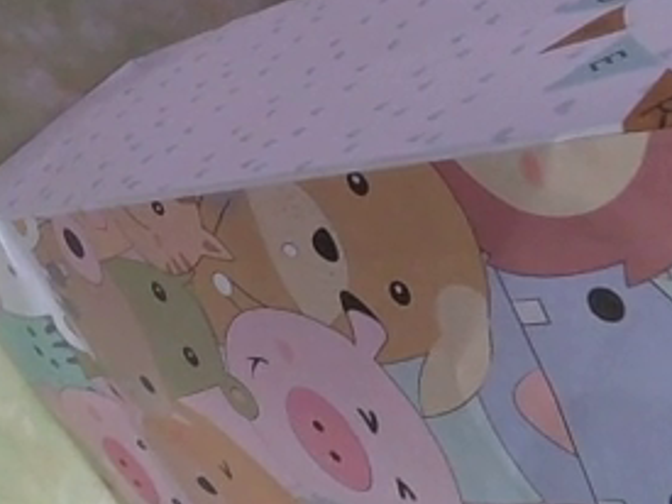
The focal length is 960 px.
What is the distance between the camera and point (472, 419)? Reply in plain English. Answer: It's about 7.3 inches away.
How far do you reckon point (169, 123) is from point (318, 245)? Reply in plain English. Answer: Somewhere around 3.4 inches.
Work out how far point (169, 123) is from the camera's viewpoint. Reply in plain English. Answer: Looks like 9.9 inches.
